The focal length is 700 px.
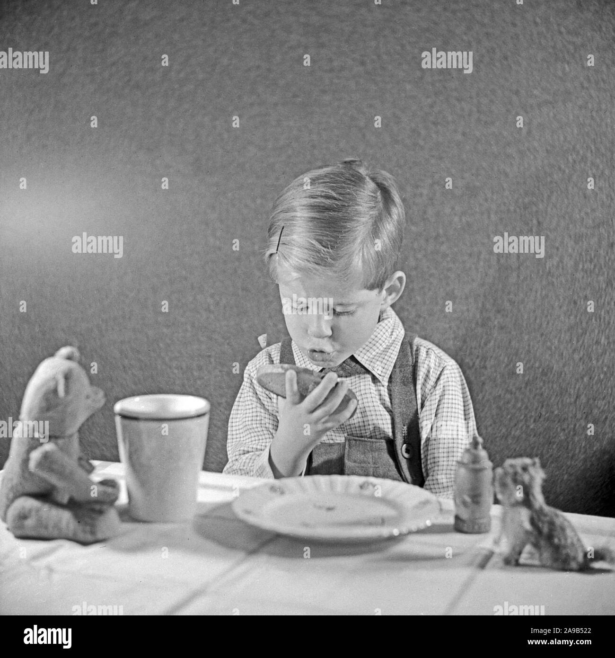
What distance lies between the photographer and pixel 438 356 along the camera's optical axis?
3.32 ft

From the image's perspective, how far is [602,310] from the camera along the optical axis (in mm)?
955

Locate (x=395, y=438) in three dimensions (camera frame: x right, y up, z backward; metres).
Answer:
(0.12, -0.15, -0.99)

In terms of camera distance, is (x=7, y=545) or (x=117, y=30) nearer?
(x=7, y=545)

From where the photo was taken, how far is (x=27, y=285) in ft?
3.38

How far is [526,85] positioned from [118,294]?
25.4 inches

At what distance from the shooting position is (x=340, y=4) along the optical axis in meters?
0.99

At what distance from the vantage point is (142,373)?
3.36 ft

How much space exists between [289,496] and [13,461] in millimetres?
281

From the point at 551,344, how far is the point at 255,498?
0.51 m

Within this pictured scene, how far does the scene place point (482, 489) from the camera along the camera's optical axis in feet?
2.27

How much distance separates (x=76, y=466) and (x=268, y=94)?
0.59 m

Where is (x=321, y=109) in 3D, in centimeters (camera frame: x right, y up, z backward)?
(2, 31, -100)

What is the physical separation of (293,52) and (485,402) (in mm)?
574

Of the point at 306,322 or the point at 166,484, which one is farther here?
the point at 306,322

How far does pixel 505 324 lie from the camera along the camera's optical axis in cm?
102

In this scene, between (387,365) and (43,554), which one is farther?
(387,365)

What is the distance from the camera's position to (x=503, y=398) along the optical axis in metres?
1.02

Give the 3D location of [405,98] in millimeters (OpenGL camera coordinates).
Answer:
(139, 327, -992)

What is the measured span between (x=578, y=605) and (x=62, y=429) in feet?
1.69

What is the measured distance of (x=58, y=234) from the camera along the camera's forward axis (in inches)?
40.0
